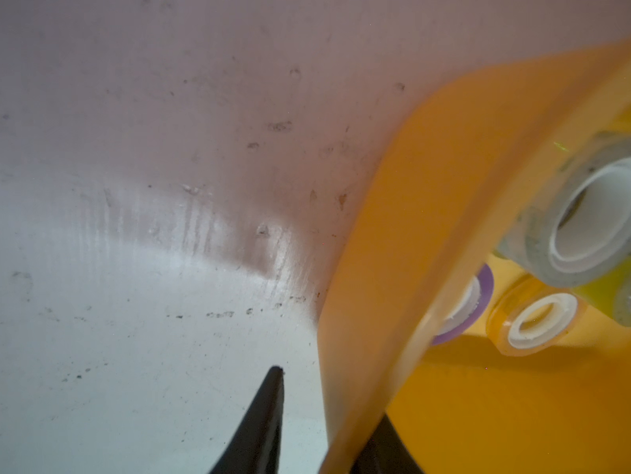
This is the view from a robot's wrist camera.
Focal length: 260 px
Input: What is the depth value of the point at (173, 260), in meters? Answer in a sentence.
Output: The camera sees the point at (173, 260) at a depth of 0.105 m.
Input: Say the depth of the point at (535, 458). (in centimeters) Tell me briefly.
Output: The point at (535, 458) sits 14.6 cm from the camera.
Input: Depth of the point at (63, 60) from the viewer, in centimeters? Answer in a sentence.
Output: Measured from the camera, the point at (63, 60) is 7.2 cm away.
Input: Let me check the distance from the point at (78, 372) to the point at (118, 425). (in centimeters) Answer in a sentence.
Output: In the real scene, the point at (78, 372) and the point at (118, 425) are separated by 4.3 cm, point to point.
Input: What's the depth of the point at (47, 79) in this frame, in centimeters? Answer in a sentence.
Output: The estimated depth of the point at (47, 79) from the camera is 7.3 cm.
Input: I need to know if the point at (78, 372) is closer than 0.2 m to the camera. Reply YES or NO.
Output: YES.
